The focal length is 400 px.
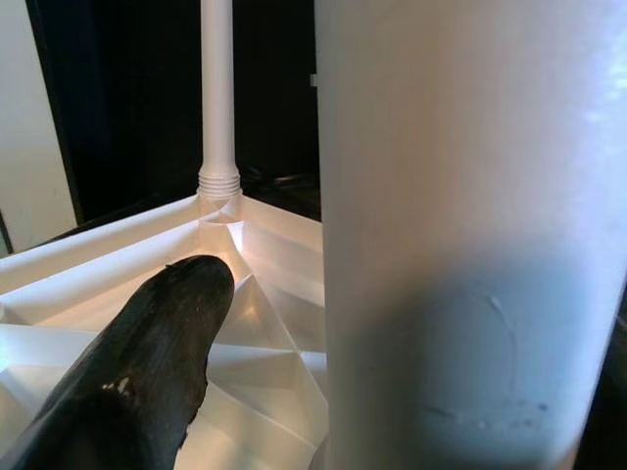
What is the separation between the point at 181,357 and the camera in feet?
0.23

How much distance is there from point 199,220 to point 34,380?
0.21 meters

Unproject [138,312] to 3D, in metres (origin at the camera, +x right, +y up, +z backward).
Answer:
(-0.030, -0.014, -0.068)

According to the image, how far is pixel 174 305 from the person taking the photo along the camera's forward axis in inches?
2.82

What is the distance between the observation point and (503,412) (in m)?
0.06

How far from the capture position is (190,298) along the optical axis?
7.6 cm

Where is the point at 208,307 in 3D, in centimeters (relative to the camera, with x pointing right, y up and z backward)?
(-2.1, -1.6, -8.1)

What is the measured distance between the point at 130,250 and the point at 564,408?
13.77 inches

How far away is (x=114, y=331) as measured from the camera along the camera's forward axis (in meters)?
0.07

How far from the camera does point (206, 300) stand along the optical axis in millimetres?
81

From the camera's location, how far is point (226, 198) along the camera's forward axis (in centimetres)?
43.2

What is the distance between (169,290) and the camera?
0.246ft

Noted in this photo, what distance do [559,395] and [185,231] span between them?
368mm

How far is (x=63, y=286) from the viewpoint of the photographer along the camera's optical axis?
301 mm

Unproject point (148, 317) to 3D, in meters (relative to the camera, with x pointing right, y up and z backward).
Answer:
(-0.028, -0.015, -0.067)

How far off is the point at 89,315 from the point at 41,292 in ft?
0.14

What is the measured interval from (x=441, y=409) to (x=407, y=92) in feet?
0.15
